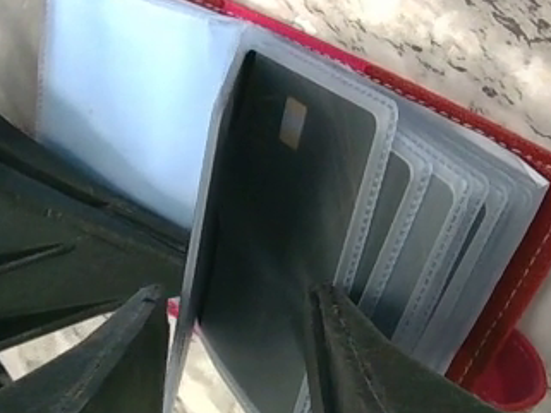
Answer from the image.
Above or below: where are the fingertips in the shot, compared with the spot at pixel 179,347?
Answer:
above
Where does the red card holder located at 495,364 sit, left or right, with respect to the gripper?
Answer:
right
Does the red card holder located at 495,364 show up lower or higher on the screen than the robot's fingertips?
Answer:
lower
